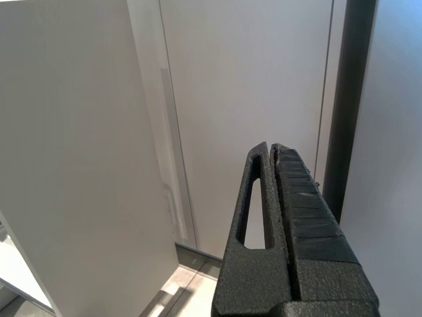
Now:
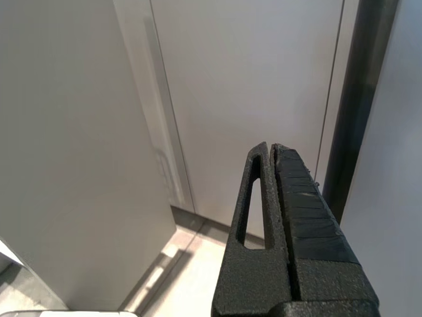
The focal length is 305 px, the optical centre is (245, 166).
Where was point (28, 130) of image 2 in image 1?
[58, 157]
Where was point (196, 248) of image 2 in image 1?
[197, 286]
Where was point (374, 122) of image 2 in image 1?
[358, 152]
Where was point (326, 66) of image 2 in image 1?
[316, 108]
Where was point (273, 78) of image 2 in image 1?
[271, 118]
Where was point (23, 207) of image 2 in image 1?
[45, 226]
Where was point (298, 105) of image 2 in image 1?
[293, 142]
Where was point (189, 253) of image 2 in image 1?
[190, 291]
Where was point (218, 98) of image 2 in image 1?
[223, 137]
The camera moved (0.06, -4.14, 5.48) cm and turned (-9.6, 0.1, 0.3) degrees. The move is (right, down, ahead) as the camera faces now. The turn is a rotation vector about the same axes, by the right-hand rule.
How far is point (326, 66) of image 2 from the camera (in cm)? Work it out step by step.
Match in image 1: (316, 108)
Lens distortion: small
Corrected for the turn = (316, 108) rotated by (9.6, -0.1, -0.3) degrees = (318, 52)
Shift in y = 52 − 66 = -14 px
Pixels from centre = 52 − 166 = -114 px
Depth = (focal length × move down − pixels from centre × move ahead) / shift = (305 × (-4.14) − (-114) × 5.48) / (-14) = (-1262.7 − (-624.72)) / (-14) = -637.98 / (-14) = 45.6 cm
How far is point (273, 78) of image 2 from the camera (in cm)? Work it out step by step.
Match in image 1: (271, 118)
Lens distortion: small
Corrected for the turn = (271, 118) rotated by (9.6, -0.1, -0.3) degrees = (271, 64)
Shift in y = 64 − 78 = -14 px
Pixels from centre = 64 − 166 = -102 px
Depth = (focal length × move down − pixels from centre × move ahead) / shift = (305 × (-4.14) − (-102) × 5.48) / (-14) = (-1262.7 − (-558.96)) / (-14) = -703.74 / (-14) = 50.3 cm
